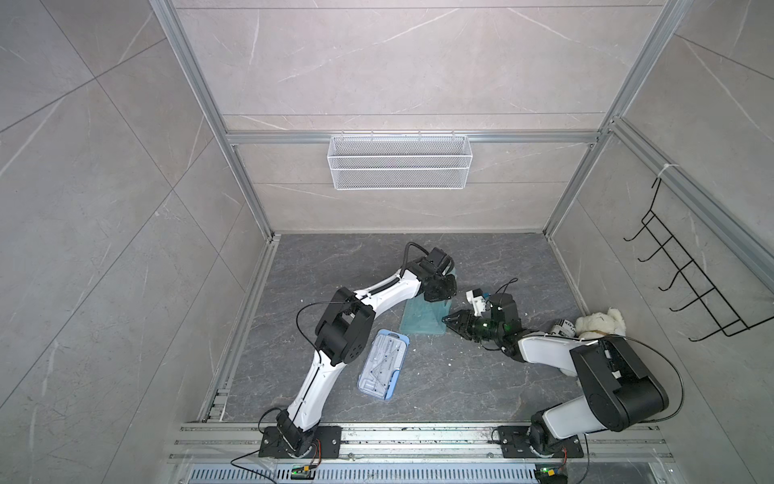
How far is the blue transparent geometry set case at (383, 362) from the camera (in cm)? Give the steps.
Edges: (371, 395), (395, 330)
Real size: about 20.2 cm
Apparent size = sqrt((395 - 371)^2 + (395 - 330)^2) = 69 px
Focal length: about 290 px
Depth = focal length * real size / apparent size = 290 * 20.2 / 69 = 84.9 cm
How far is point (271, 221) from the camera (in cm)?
123.6
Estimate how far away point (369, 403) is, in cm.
81.5
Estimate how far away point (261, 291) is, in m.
1.064
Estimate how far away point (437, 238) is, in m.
1.217
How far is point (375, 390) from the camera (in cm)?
81.3
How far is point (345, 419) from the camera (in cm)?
79.0
